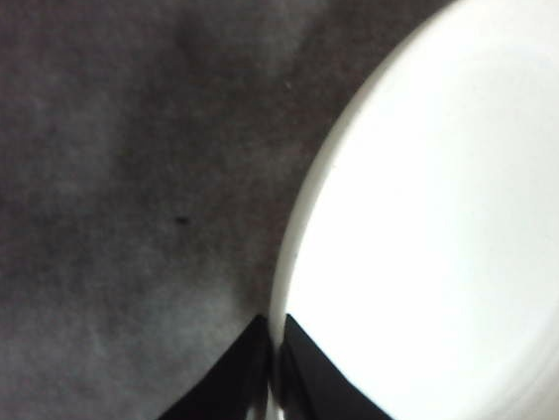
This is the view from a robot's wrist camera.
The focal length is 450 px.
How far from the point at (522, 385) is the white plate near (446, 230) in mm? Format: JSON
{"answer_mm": 106}
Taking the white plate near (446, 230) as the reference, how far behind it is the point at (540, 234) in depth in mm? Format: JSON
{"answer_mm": 33}
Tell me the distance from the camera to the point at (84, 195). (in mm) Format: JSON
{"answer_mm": 111}
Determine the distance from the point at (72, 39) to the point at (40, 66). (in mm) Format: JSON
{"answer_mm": 9}
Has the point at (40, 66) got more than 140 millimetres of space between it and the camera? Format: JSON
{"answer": false}
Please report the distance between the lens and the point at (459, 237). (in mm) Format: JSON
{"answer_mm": 163}
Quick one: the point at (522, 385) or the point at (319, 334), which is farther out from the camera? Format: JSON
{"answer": "point at (522, 385)"}
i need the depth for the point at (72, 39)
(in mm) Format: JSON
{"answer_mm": 100}
